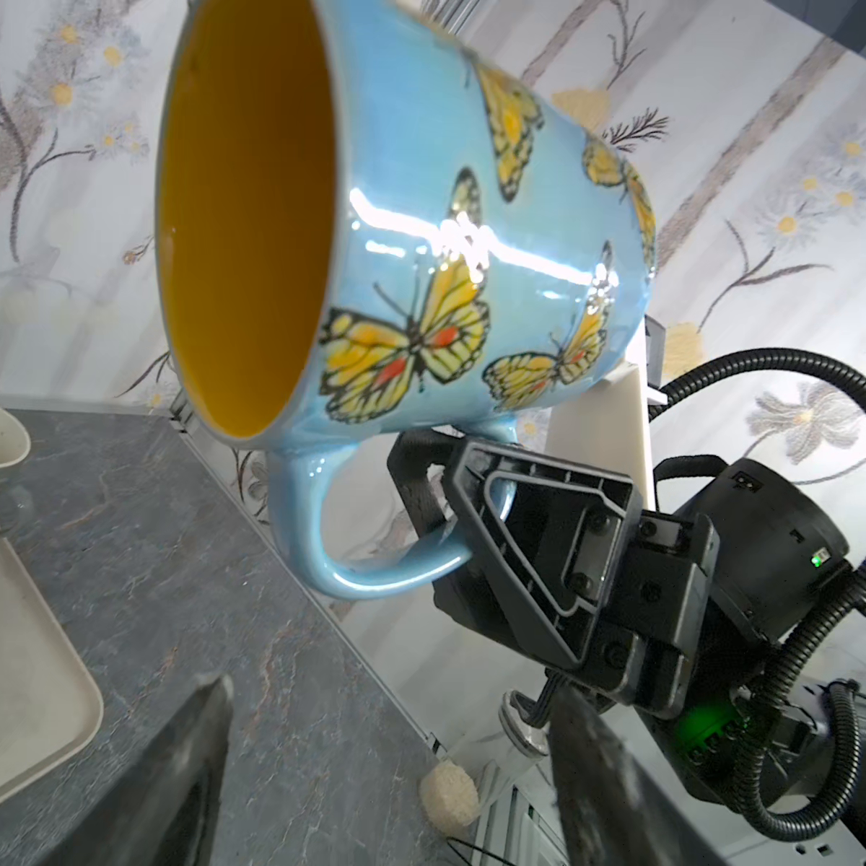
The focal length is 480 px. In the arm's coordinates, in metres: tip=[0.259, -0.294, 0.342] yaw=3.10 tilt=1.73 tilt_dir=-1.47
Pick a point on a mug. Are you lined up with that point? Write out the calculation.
Mug: at (408, 239)
Where the gripper would land if lowered straight down: below the picture
Error right in the picture ≈ -0.048 m
Error up in the picture ≈ 0.002 m
Picture right, in the arm's axes = (cos(yaw), sin(yaw)) = (cos(3.10), sin(3.10)) = (-0.999, 0.042)
Picture up, in the arm's axes = (-sin(yaw), cos(yaw)) = (-0.042, -0.999)
Move = error right × picture right + error up × picture up = -0.048 × (-0.999, 0.042) + 0.002 × (-0.042, -0.999) = (0.048, -0.004) m
Goal = tip + move = (0.259, -0.294) + (0.048, -0.004) = (0.307, -0.298) m
Distance to move = √(0.048² + (-0.004)²) = 0.048 m
Lined up (within 0.02 m)? 0.048 ≥ 0.02, so no
